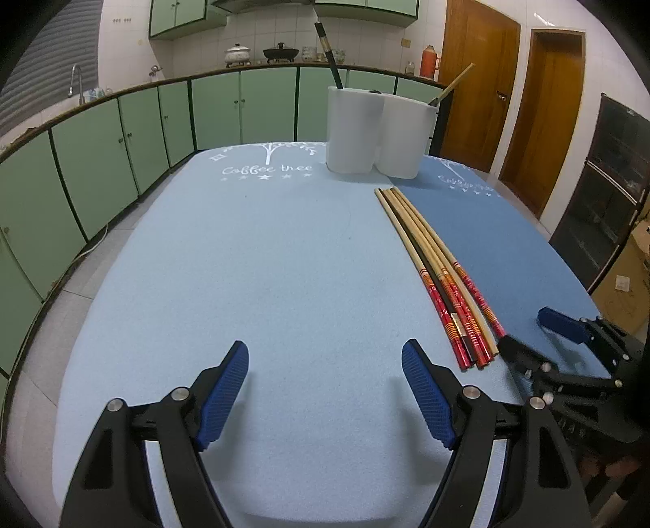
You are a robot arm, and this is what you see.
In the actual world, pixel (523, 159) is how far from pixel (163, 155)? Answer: 135.5 inches
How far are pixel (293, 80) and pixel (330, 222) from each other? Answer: 73.8 inches
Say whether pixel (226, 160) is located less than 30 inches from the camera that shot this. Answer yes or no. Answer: yes
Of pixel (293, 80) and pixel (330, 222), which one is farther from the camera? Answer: pixel (293, 80)
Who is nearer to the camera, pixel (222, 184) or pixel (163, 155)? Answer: pixel (222, 184)
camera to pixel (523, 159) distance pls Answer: 73.4 inches
